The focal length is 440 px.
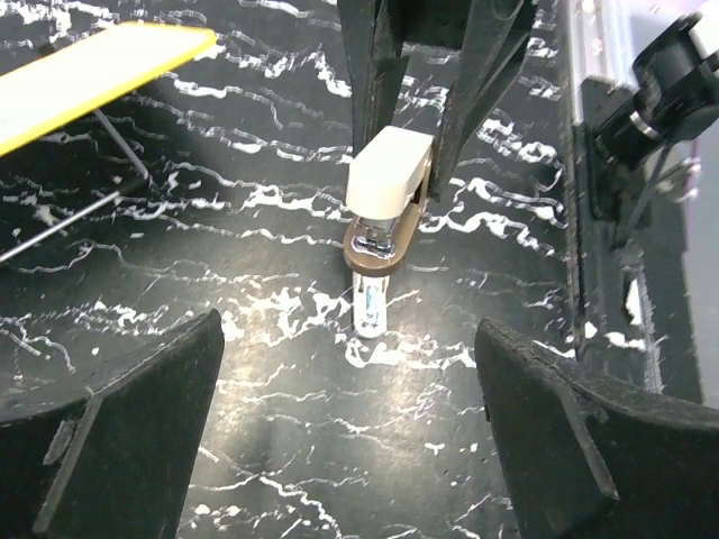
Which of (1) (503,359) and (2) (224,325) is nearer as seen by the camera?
(1) (503,359)

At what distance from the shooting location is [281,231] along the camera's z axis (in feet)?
1.33

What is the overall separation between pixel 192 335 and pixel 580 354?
0.40 meters

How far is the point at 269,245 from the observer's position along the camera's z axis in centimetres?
39.8

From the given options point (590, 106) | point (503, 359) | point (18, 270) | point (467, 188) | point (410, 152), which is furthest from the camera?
point (590, 106)

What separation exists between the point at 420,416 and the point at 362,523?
0.307 ft

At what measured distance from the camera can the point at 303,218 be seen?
0.41 m

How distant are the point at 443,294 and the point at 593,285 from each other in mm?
164

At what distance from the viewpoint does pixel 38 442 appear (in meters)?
0.06

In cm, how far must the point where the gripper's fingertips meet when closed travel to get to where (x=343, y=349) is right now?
23.1

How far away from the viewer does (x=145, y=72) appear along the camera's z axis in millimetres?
269

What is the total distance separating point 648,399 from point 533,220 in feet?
1.34

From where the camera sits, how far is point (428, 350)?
38.9 centimetres

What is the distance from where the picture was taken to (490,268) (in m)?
0.43

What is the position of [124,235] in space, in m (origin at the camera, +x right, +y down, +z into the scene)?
(-0.196, -0.032, 0.378)

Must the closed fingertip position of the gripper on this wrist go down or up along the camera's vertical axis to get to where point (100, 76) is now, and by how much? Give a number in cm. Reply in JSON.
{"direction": "up", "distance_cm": 14.7}

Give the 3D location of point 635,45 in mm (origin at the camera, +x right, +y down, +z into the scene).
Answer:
(382, -306, 586)

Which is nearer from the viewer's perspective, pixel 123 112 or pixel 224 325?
pixel 224 325

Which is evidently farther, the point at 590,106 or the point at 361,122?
the point at 590,106

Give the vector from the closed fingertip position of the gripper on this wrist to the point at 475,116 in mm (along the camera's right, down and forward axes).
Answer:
(59, -90, 52)

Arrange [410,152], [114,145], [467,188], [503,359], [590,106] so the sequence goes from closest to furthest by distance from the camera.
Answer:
[503,359] → [410,152] → [114,145] → [467,188] → [590,106]

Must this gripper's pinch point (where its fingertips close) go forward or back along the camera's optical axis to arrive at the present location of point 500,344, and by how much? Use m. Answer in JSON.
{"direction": "back", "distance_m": 0.027}

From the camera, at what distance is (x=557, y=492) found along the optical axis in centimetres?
8.8

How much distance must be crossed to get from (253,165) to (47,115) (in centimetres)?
19.0

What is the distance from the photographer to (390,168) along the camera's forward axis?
154 mm

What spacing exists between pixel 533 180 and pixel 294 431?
354 mm

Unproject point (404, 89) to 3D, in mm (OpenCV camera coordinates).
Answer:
(60, -204, 489)
